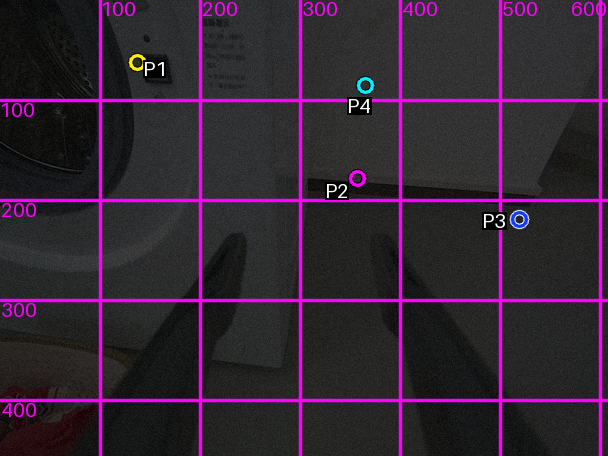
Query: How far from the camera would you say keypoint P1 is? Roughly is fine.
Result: 251 mm
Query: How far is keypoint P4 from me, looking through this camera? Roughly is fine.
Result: 794 mm
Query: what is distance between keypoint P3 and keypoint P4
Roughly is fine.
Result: 586 mm
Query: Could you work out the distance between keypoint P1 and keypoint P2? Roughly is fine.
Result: 766 mm
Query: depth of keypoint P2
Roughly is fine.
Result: 955 mm
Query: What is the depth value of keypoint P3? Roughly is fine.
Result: 890 mm
